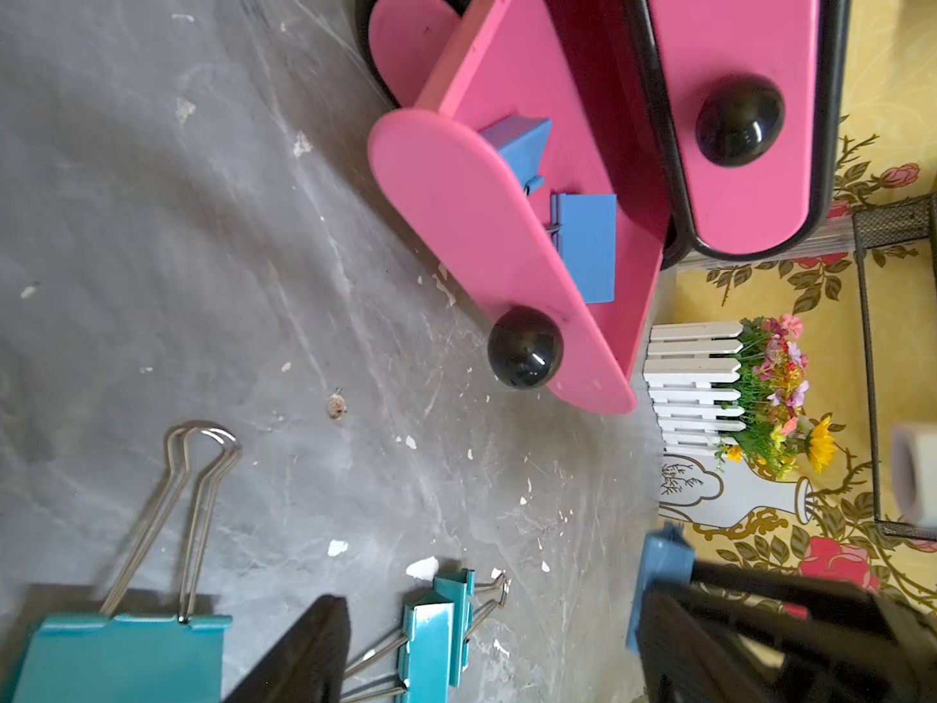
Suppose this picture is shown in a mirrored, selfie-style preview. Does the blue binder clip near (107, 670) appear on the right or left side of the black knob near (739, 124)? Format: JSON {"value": "right"}
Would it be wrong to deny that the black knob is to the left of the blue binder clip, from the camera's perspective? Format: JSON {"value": "no"}
